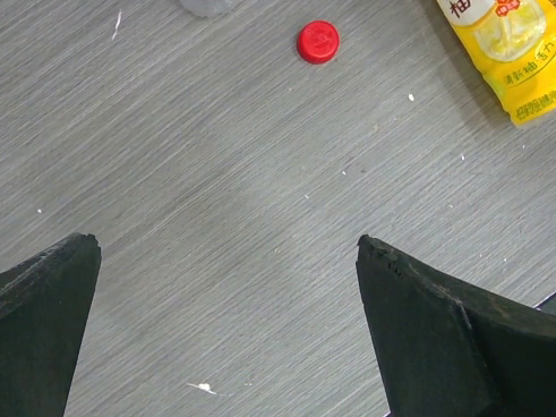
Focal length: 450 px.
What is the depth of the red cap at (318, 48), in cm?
33.8
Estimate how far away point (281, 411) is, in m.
0.34
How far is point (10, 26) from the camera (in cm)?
35.1
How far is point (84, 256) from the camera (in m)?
0.14
